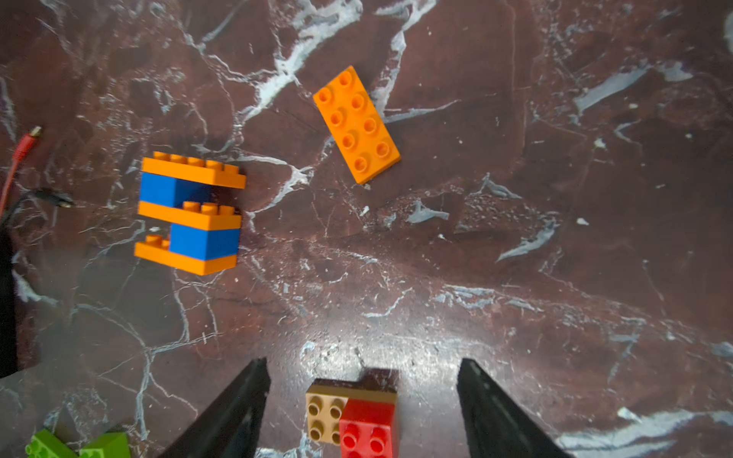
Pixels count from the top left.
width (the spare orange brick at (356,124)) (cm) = 3
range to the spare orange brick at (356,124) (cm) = 17
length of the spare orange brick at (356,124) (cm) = 7
